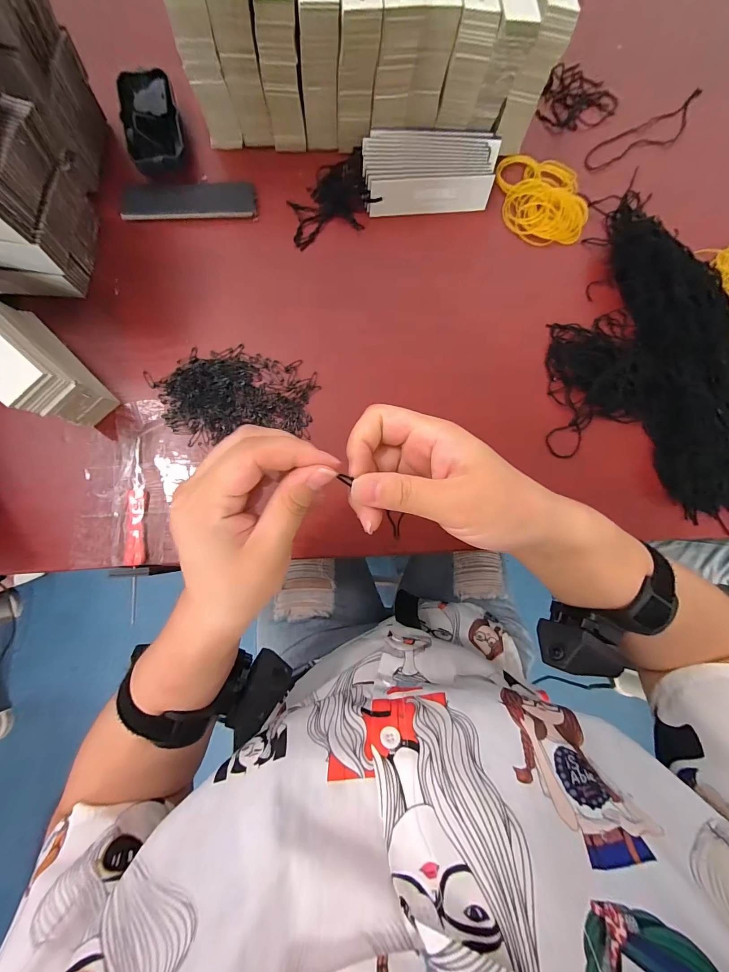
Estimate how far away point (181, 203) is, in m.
0.346
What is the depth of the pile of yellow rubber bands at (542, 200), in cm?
38.0
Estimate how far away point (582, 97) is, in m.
0.409
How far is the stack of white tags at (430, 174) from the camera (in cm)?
36.3
